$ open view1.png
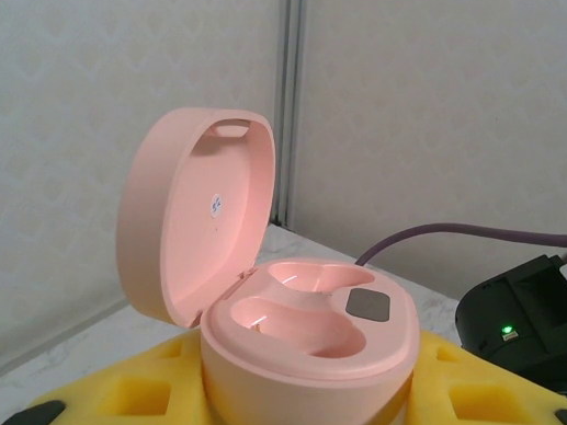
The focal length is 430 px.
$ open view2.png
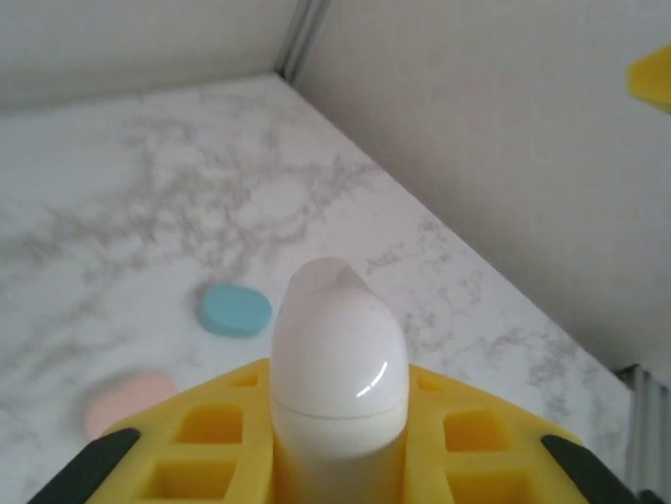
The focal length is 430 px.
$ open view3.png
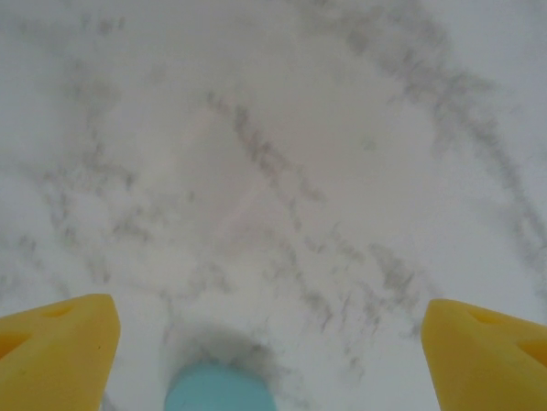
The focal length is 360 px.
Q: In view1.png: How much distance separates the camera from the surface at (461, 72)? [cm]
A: That's 62.7 cm.
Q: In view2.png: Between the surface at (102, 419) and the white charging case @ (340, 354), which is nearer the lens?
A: It looks like the white charging case @ (340, 354) is nearer.
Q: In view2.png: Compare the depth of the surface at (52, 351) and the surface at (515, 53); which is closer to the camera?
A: The surface at (52, 351) is closer to the camera.
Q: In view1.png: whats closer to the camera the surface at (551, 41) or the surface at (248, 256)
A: The surface at (248, 256) is nearer the lens.
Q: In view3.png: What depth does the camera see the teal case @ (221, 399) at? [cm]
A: 18.5 cm, roughly.
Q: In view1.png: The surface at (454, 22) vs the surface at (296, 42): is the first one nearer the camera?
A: Yes
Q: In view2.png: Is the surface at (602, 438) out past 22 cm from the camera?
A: Yes
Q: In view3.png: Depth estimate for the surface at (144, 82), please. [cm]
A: It's 20.8 cm away.
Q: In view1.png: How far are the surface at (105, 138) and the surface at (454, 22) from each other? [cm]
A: Close to 50.5 cm.
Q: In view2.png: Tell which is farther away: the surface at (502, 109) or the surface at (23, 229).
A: The surface at (502, 109), by depth.
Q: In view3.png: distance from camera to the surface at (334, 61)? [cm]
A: The depth is 24.0 cm.
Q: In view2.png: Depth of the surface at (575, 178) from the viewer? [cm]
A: Depth: 56.9 cm.
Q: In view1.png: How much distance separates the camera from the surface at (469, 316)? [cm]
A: Its depth is about 22.8 cm.
